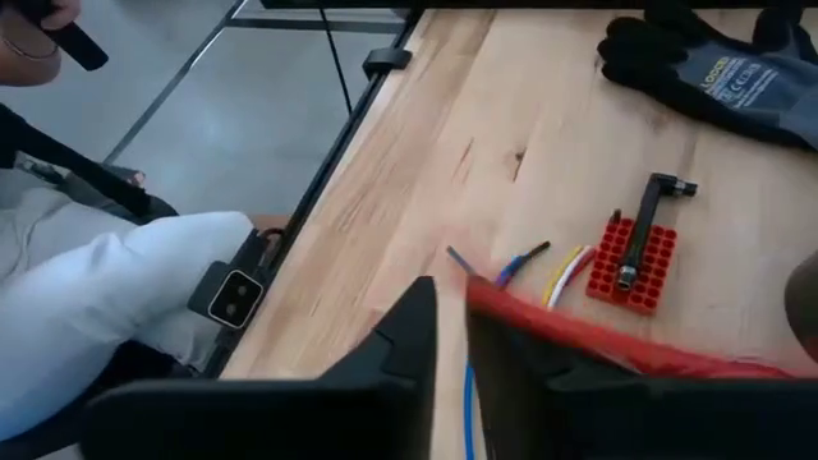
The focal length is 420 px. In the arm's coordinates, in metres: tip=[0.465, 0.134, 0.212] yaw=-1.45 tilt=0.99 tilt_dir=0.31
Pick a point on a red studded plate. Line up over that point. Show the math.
Red studded plate: at (637, 299)
Spot straight below the gripper: (509, 426)
Offset right in the image ≈ 0.097 m
Offset up in the image ≈ 0.073 m
Image right, in the arm's axes = (cos(yaw), sin(yaw)) = (cos(-1.45), sin(-1.45)) = (0.121, -0.993)
Image up, in the arm's axes = (-sin(yaw), cos(yaw)) = (0.993, 0.121)
Move = offset right × image right + offset up × image up = 0.097 × (0.121, -0.993) + 0.073 × (0.993, 0.121) = (0.084, -0.087) m
Goal = tip + move = (0.465, 0.134) + (0.084, -0.087) = (0.549, 0.047) m
Length of the move = √(0.084² + (-0.087)²) = 0.121 m
Lined up already (within 0.02 m)? 0.121 ≥ 0.02, so no
